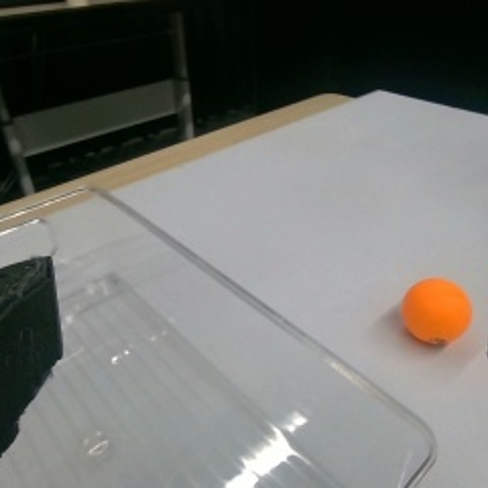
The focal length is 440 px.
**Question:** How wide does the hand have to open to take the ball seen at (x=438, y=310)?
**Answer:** 3.9 cm

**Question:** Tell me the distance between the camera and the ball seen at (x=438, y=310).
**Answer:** 26.0 cm

